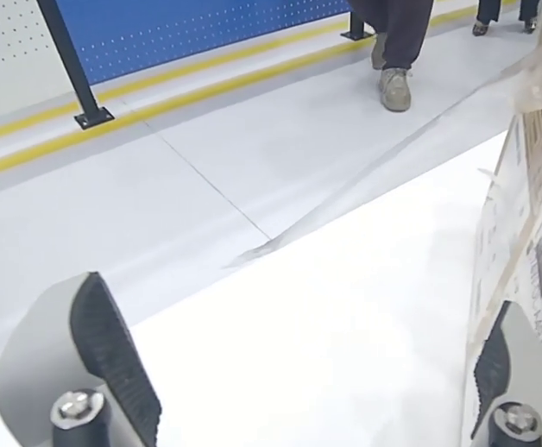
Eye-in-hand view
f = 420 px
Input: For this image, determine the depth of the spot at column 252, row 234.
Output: 1.23 m.
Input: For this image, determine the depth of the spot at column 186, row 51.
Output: 1.94 m.
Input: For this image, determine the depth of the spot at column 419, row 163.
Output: 1.40 m.
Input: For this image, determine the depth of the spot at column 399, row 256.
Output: 0.29 m.
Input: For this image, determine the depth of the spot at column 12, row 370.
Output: 0.08 m.
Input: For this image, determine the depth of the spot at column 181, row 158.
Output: 1.59 m.
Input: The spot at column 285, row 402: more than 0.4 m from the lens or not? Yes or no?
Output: No.
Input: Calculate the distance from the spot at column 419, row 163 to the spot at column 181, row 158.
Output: 0.84 m.
